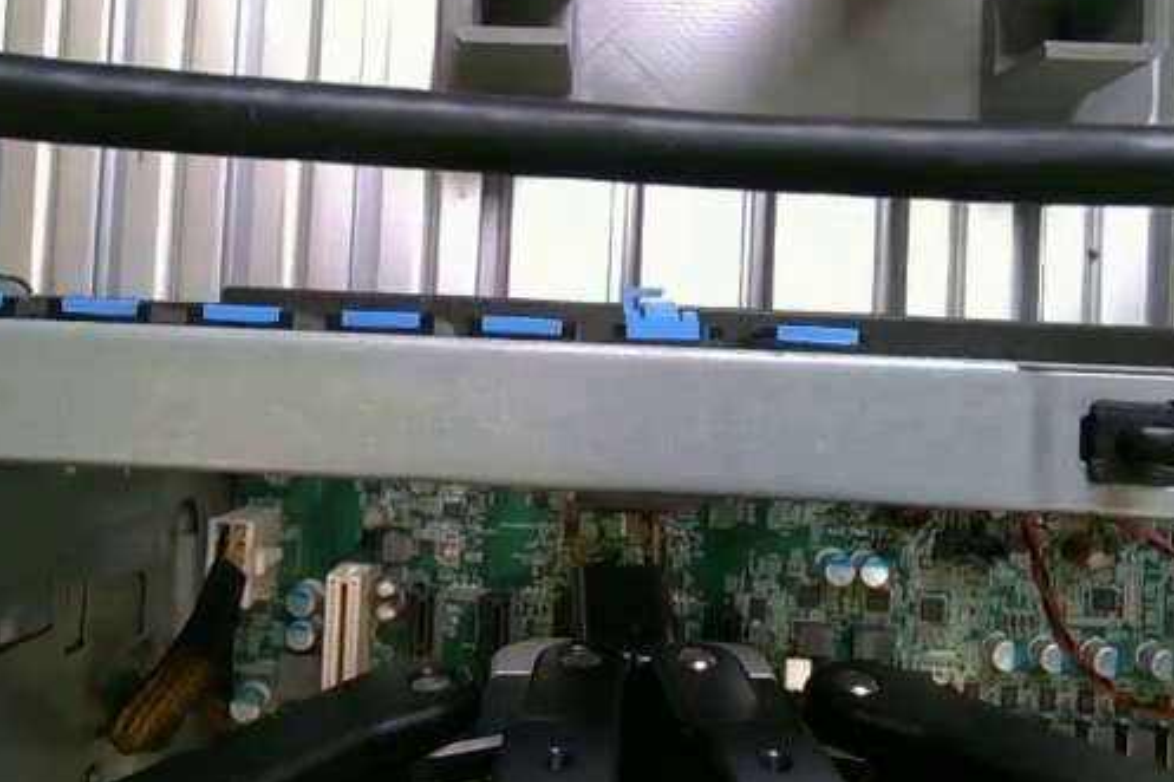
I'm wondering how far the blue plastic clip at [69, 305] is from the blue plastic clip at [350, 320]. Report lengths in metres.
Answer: around 0.039 m
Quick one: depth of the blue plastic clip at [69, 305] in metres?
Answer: around 0.130 m
